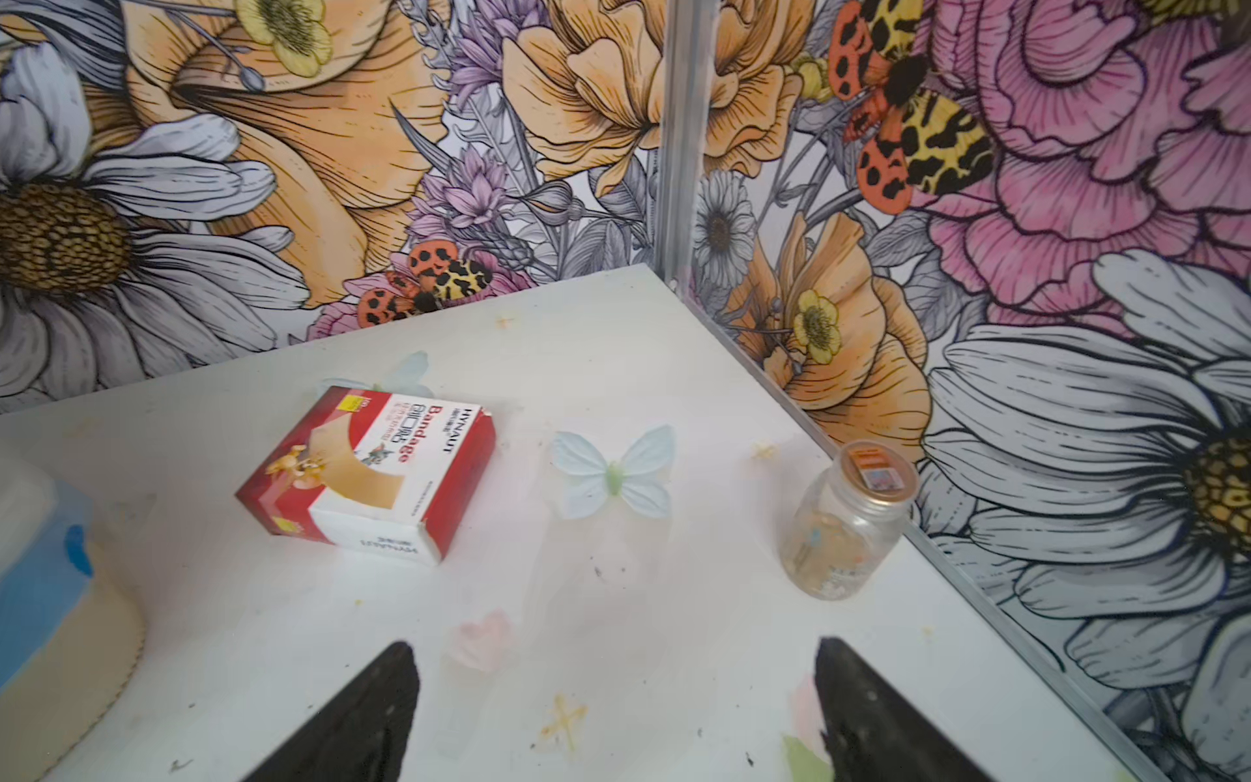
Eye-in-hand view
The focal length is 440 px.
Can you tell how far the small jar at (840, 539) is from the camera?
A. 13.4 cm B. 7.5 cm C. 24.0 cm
C. 24.0 cm
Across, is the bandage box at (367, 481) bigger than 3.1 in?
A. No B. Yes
B. Yes
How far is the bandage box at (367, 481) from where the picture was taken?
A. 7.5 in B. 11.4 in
B. 11.4 in
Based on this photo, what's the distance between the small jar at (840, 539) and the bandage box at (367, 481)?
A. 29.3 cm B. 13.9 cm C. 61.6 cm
A. 29.3 cm
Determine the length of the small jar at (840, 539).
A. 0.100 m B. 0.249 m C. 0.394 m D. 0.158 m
A. 0.100 m
